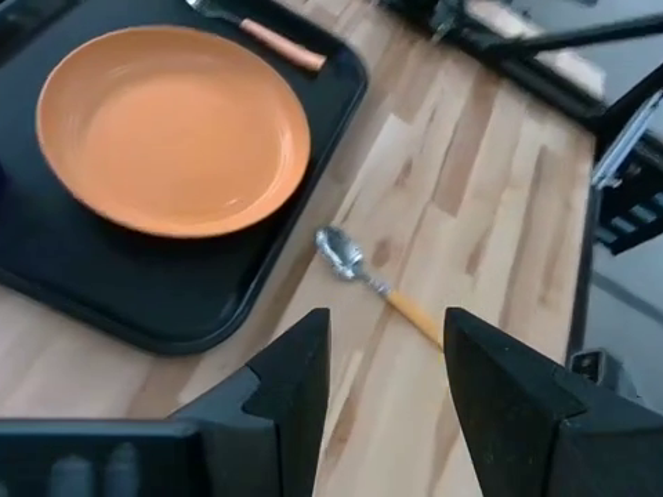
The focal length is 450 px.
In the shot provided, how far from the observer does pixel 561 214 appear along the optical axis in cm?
62.6

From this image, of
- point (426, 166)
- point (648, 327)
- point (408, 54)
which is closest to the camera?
point (426, 166)

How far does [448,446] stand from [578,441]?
42.3 cm

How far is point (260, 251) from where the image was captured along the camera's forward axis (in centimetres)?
45.5

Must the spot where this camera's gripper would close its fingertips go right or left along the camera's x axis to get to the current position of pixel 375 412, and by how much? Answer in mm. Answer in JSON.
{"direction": "right", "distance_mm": 27}

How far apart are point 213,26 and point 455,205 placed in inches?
14.84

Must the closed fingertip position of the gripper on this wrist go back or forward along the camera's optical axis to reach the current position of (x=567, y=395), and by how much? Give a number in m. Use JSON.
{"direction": "back", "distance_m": 0.046}

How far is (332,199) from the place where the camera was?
1.684 ft

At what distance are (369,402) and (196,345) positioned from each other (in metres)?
0.170

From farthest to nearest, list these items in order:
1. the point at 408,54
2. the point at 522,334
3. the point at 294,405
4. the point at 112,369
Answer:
the point at 408,54 > the point at 522,334 > the point at 112,369 > the point at 294,405

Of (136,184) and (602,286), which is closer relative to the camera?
(136,184)

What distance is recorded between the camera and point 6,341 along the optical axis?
1.180ft

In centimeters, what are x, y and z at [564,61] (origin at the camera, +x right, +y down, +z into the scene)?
(41.4, -33.3, 77.2)

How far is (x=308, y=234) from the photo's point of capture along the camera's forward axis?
1.591 feet

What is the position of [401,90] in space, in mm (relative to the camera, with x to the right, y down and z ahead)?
(99, -223, 628)

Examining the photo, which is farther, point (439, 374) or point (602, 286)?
point (602, 286)

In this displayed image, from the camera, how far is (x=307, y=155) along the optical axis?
0.483 meters

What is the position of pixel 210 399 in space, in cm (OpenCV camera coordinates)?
(-1.7, 2.1, 6.3)

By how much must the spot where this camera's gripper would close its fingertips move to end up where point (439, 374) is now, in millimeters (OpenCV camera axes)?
(99, 112, 353)

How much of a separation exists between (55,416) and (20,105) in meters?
0.298

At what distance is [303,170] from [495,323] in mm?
280

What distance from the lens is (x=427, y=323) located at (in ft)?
1.570

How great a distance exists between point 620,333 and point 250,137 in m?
1.825

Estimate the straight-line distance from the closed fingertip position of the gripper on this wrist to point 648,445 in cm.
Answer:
6.8

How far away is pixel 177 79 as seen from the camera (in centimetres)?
50.5

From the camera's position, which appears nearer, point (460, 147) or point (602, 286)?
point (460, 147)

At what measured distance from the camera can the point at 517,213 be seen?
1.965 feet
